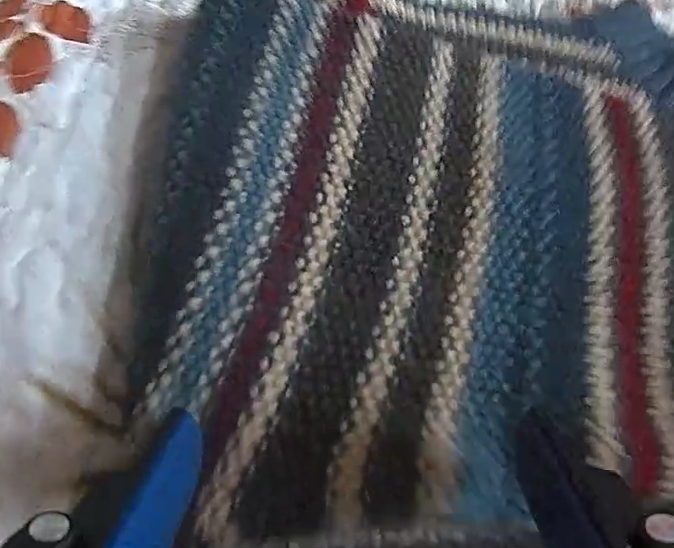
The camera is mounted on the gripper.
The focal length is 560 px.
viewer distance to the spot at pixel [561, 526]: 83 millimeters
viewer distance to the spot at pixel [292, 99]: 169 millimeters
viewer distance to the spot at pixel [298, 433]: 132 millimeters
viewer distance to the spot at pixel [371, 324]: 149 millimeters
viewer distance to the spot at pixel [174, 30]: 196 millimeters
